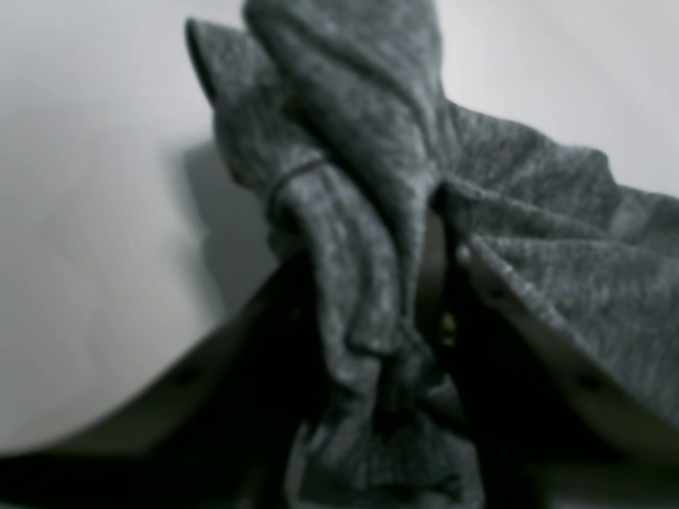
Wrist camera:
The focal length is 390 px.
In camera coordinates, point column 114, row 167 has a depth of 4.8 inches.
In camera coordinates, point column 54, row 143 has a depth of 4.8 inches.
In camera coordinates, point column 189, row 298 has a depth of 4.9 inches.
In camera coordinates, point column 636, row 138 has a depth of 5.3 inches.
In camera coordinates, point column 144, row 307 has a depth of 4.9 inches.
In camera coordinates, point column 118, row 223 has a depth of 4.9 inches.
